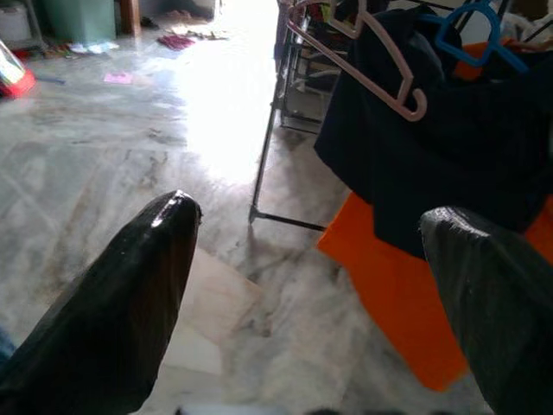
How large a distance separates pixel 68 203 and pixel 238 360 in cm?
70.5

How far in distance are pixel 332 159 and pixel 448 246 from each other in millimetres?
624

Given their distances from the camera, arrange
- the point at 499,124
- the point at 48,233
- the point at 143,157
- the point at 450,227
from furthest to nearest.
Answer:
the point at 143,157
the point at 48,233
the point at 499,124
the point at 450,227

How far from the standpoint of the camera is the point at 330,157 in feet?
2.296

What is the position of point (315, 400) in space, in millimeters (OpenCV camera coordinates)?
(88, 439, 785)

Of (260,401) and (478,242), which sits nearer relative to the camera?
(478,242)

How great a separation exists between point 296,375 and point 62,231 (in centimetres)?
74.8

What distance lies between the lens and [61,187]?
44.00 inches

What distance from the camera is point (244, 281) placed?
971 mm

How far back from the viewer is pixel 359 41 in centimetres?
46.6

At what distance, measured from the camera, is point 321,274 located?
1036mm

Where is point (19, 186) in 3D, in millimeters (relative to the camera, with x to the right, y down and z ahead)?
(-798, -56, 1090)

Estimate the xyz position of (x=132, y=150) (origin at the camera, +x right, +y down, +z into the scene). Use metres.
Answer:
(-0.544, -0.206, 1.327)

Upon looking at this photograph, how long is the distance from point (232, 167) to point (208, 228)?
34.5 centimetres

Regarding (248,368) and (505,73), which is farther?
(248,368)

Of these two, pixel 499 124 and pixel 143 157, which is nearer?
pixel 499 124

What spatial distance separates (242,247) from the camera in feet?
3.478

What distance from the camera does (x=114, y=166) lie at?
4.065 feet

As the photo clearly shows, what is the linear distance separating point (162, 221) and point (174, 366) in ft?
2.686

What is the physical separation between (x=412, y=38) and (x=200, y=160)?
1.021 m

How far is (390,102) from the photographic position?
45.9 centimetres

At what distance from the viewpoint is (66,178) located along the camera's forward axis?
115.2 centimetres

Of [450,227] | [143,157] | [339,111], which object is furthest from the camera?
[143,157]
